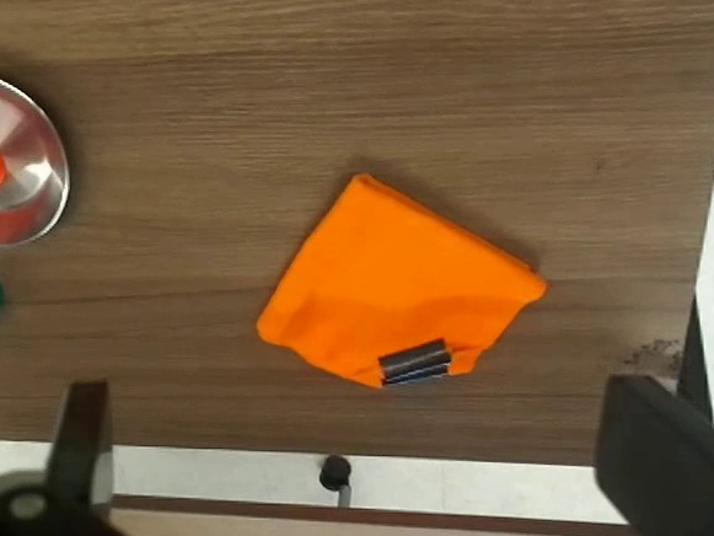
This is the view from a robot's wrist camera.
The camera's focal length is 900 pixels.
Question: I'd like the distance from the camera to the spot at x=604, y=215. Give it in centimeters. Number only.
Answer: 64

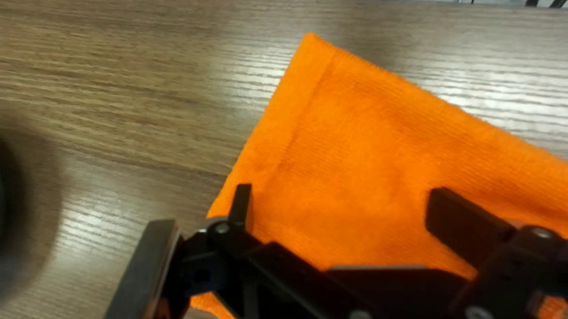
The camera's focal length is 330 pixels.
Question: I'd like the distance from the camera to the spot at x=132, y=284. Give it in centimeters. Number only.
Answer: 9

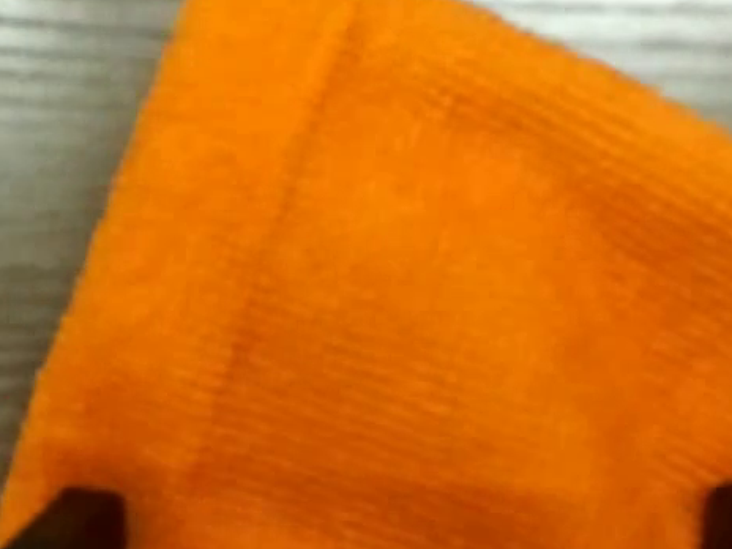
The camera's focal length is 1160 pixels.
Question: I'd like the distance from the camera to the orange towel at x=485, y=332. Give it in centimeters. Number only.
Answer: 16

